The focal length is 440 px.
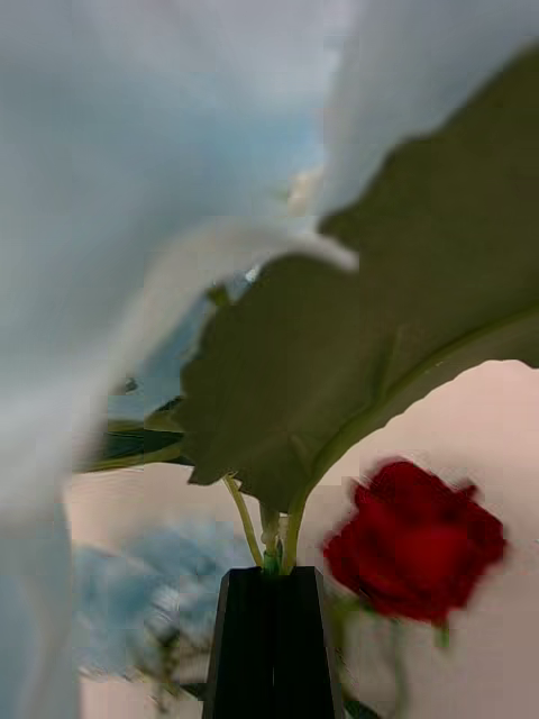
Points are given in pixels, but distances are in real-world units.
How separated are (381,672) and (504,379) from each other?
0.186m

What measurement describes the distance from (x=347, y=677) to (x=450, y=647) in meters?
0.066

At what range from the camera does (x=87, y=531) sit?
43.0 centimetres

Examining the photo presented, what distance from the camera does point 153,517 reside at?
0.387 meters

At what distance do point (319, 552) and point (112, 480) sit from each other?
0.759ft

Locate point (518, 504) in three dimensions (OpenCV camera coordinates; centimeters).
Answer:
(14.0, 7.9, 24.0)

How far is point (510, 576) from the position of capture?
233mm

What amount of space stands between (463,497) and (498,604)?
5.8 centimetres

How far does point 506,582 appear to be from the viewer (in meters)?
0.233

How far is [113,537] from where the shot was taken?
15.99 inches

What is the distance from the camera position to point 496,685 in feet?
0.731

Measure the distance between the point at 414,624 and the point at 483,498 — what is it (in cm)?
8.2

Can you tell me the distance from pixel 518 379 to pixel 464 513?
8.7 centimetres

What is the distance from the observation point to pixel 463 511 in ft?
0.767

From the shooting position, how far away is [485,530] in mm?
236

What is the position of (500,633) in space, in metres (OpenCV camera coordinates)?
(0.123, 0.142, 0.228)

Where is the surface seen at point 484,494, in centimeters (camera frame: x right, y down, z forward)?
(12.6, 7.7, 25.1)

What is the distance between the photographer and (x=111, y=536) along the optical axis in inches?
16.08
